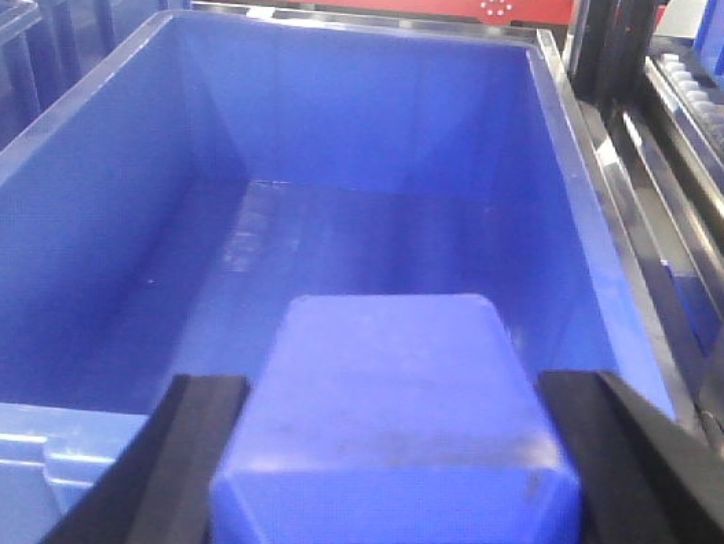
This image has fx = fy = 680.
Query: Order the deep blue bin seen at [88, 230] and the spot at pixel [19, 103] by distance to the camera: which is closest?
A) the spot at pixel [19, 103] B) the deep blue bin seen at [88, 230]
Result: B
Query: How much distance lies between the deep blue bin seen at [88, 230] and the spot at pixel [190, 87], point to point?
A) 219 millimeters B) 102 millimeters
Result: A
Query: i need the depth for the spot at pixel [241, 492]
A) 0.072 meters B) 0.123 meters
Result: A
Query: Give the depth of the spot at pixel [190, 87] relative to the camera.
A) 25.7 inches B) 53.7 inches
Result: A
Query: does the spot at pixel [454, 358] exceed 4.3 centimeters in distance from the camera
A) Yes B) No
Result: A
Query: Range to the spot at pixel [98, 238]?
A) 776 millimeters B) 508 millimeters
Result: B
